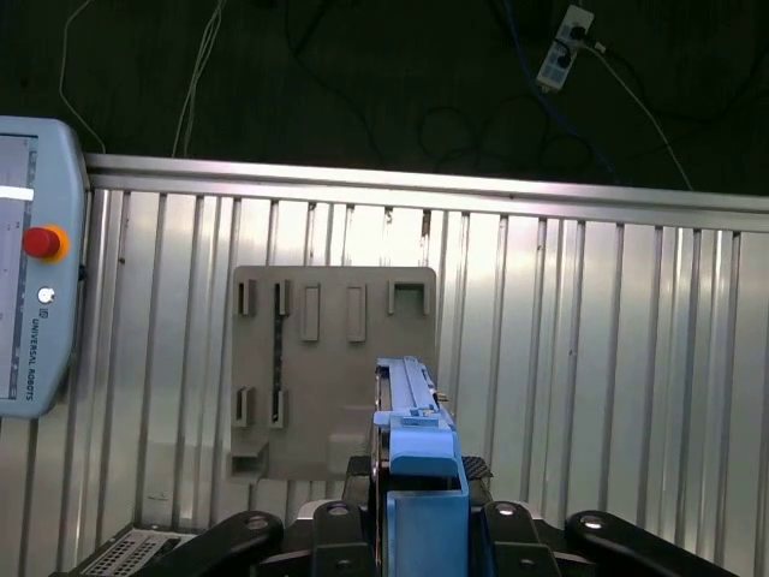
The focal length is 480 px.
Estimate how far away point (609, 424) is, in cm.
48.5
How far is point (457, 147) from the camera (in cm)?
133.6
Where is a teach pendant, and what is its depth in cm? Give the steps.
Location: (30, 313)
Edges: (44, 119), (44, 412)
Span in the image = 412 - 119 = 293 px
Real span ~ 29.0 cm
Distance from the camera = focal length * real span / span in the image = 480 * 29.0 / 293 = 47.5 cm
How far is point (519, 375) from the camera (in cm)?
48.8
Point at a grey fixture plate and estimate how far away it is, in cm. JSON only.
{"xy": [331, 373], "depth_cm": 48.3}
